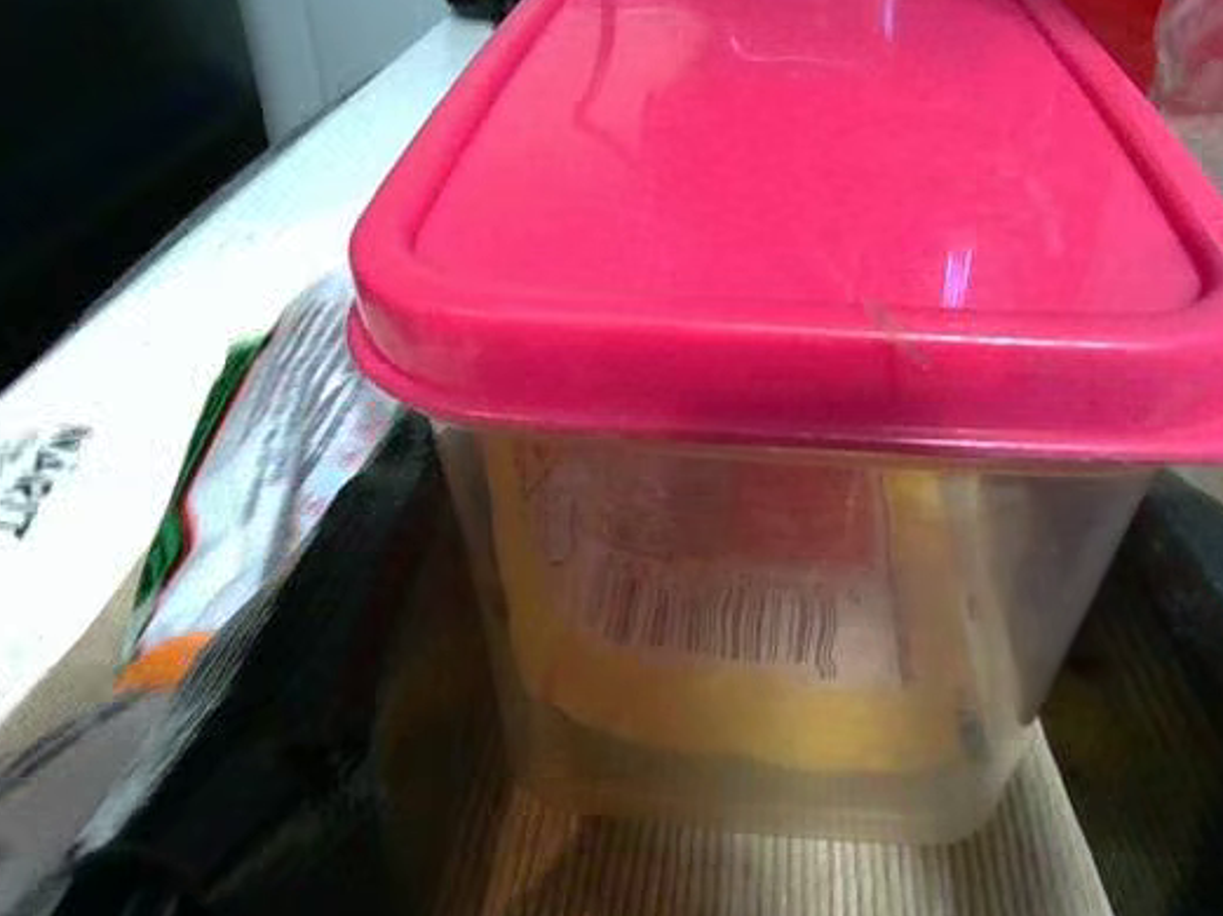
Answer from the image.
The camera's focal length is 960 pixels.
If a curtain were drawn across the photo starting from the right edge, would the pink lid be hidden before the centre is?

Yes.

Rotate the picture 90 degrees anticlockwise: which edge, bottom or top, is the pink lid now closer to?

Top.

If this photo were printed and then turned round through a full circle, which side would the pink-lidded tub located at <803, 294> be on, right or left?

Right.

